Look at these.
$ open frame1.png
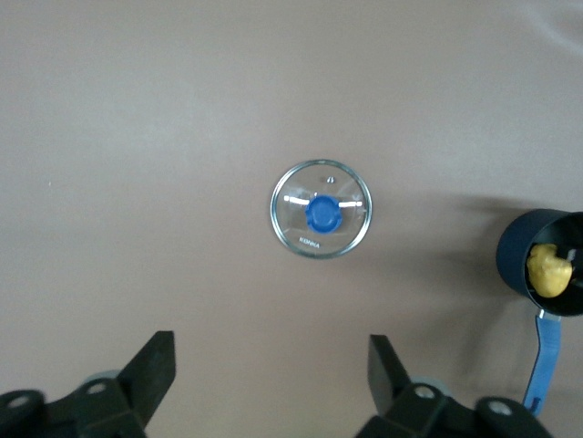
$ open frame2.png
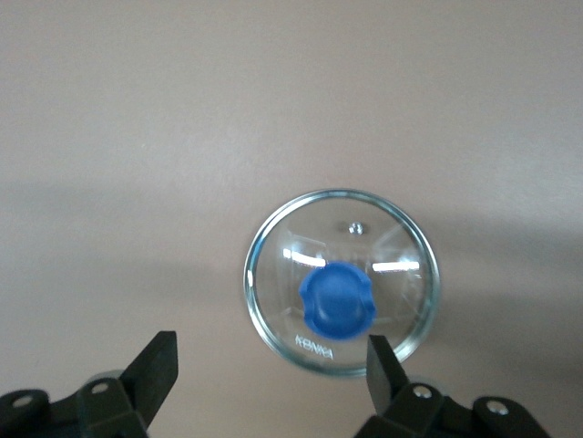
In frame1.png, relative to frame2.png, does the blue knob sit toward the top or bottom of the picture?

top

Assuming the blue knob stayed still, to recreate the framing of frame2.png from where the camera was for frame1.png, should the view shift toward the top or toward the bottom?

toward the top

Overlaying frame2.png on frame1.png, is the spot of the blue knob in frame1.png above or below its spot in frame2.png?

above

